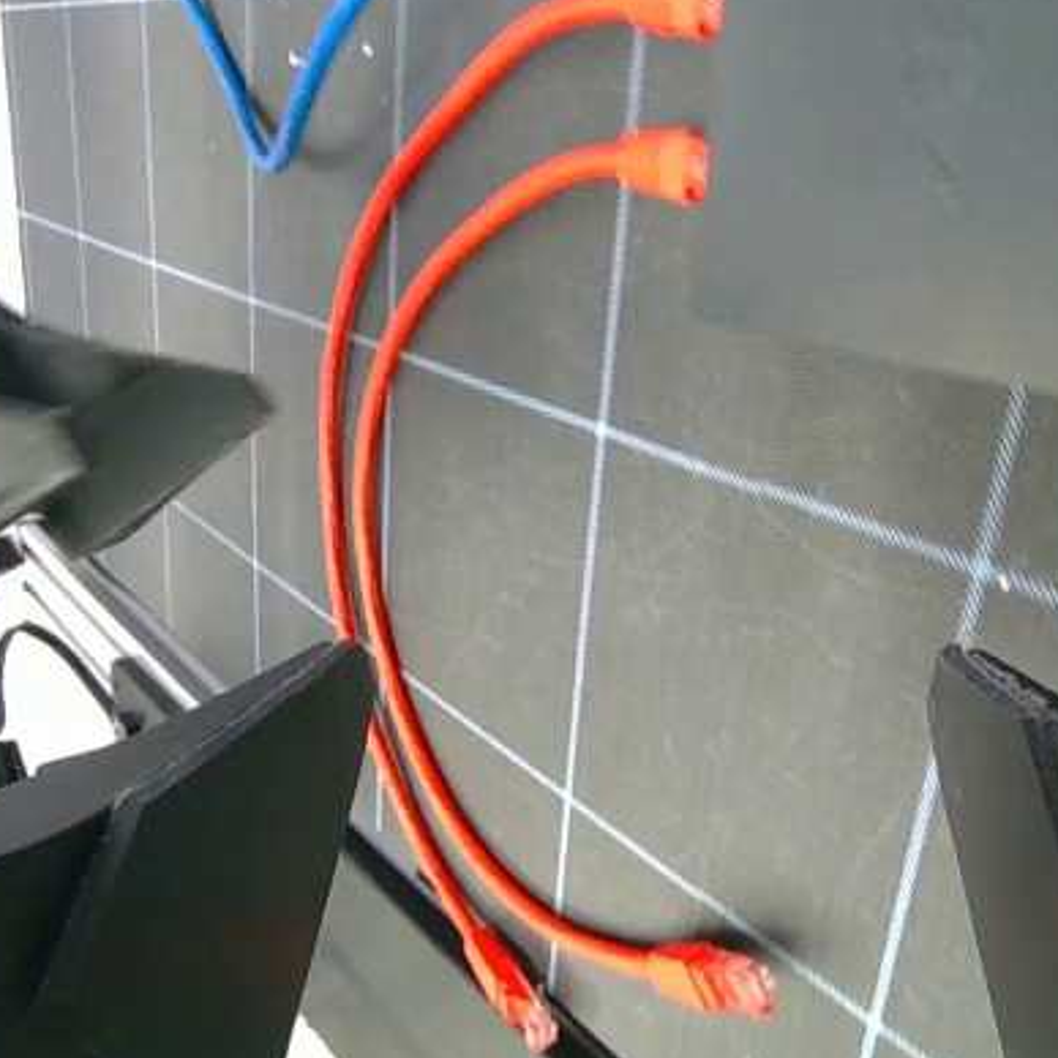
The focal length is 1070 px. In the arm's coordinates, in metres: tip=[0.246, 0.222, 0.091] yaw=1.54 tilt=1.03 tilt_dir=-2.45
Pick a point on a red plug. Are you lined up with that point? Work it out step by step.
Red plug: at (704, 977)
Going straight down, the gripper lands at: (957, 595)
Offset right in the image ≈ -0.054 m
Offset up in the image ≈ -0.100 m
Image right, in the arm's axes = (cos(yaw), sin(yaw)) = (cos(1.54), sin(1.54)) = (0.031, 1.000)
Image up, in the arm's axes = (-sin(yaw), cos(yaw)) = (-1.000, 0.031)
Move = offset right × image right + offset up × image up = -0.054 × (0.031, 1.000) + (-0.100) × (-1.000, 0.031) = (0.098, -0.057) m
New position = tip + move = (0.246, 0.222) + (0.098, -0.057) = (0.344, 0.165) m
Length of the move = √(0.098² + (-0.057)²) = 0.113 m
Lined up (within 0.02 m)? 0.113 ≥ 0.02, so no
